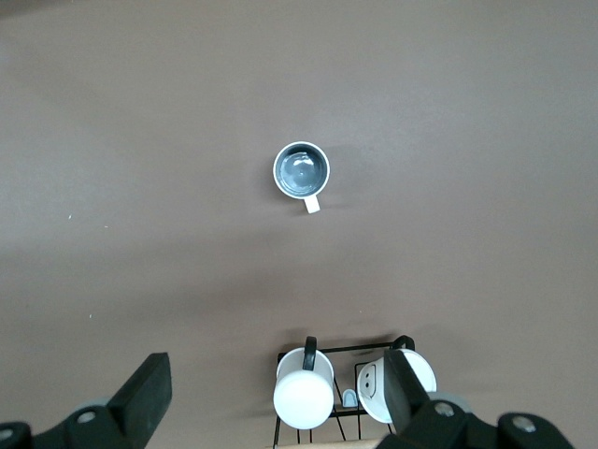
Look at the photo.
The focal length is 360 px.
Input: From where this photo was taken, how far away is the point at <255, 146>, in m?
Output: Somewhere near 0.614m.
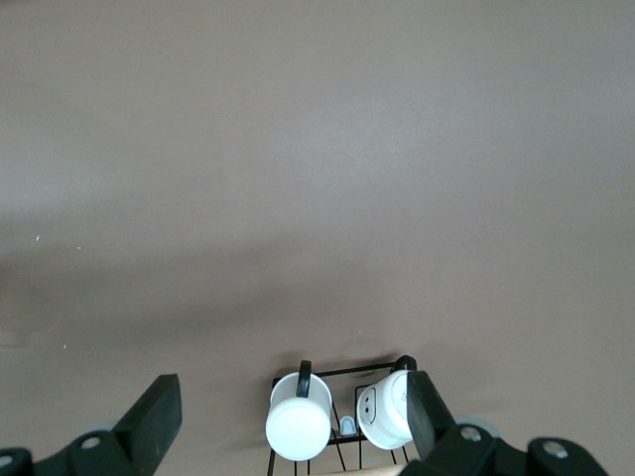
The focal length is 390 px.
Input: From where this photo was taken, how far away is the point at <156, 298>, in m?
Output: Somewhere near 0.630m.
